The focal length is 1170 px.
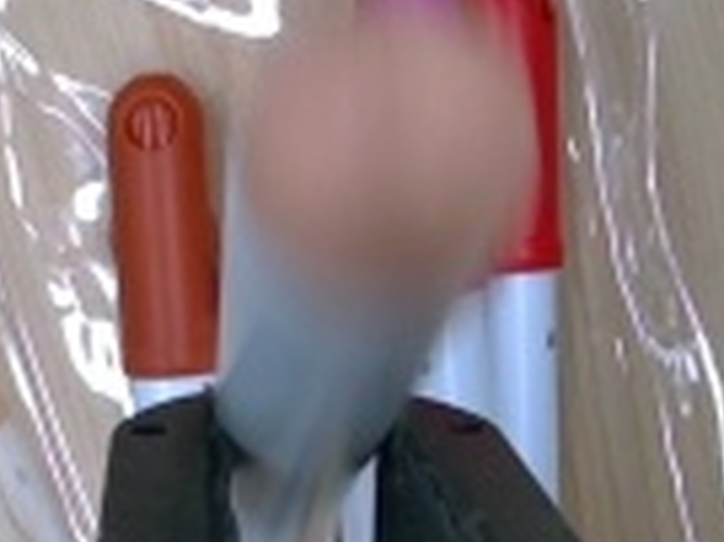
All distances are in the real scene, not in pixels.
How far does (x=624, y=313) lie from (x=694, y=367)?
0.045 ft

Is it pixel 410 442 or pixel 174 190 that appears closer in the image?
pixel 410 442

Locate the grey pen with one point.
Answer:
(324, 372)

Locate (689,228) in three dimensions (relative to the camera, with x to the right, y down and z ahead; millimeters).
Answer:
(50, -6, 191)

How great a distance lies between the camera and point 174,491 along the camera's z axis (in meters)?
0.091

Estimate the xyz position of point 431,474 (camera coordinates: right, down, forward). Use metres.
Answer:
(0.005, 0.017, 0.095)

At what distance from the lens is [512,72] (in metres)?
0.177

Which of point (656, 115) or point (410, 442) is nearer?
point (410, 442)

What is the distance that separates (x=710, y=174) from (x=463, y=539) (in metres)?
0.121

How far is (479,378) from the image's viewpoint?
18.0 centimetres

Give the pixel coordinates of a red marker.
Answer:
[533,61]

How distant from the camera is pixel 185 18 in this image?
0.192 m

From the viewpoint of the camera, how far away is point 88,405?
196mm

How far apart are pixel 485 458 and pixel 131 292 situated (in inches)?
3.83

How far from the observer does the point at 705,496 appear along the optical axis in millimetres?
193

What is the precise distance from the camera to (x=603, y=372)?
0.193 m

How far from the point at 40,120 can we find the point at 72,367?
0.042m

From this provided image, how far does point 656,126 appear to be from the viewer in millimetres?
191

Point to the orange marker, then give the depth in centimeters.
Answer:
(163, 222), 18.1 centimeters
